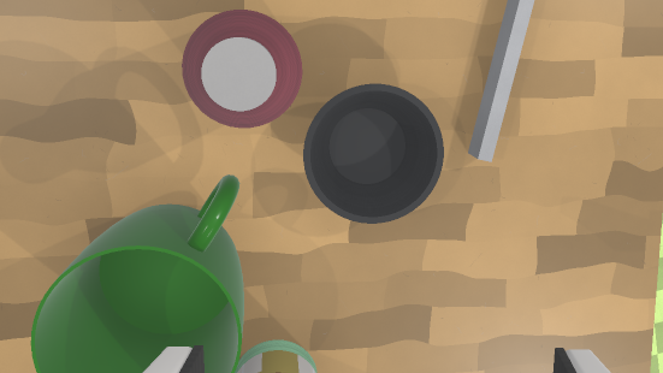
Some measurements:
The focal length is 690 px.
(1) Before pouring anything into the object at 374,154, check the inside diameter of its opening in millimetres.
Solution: 72
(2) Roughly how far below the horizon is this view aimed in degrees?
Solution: 77
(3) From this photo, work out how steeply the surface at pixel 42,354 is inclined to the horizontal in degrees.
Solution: 89
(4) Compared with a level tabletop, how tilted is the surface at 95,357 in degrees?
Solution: 88
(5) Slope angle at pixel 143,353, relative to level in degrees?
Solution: 85
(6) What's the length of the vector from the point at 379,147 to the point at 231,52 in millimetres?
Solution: 156
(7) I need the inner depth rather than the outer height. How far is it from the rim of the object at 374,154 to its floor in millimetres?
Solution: 30
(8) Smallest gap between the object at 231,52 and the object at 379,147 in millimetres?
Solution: 18
